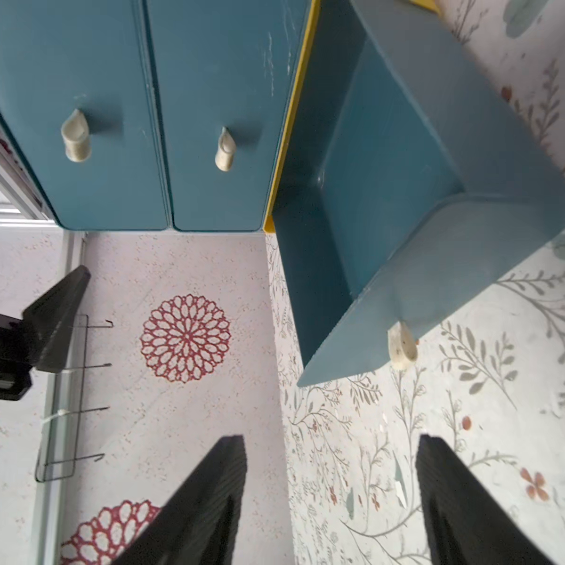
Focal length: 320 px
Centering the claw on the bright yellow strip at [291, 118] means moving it 0.03 m left and 0.08 m up.
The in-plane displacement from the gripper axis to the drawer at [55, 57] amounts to 0.13 m left and 0.11 m up.
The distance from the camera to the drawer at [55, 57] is 0.15 m.
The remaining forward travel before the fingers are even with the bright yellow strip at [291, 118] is 0.16 m.
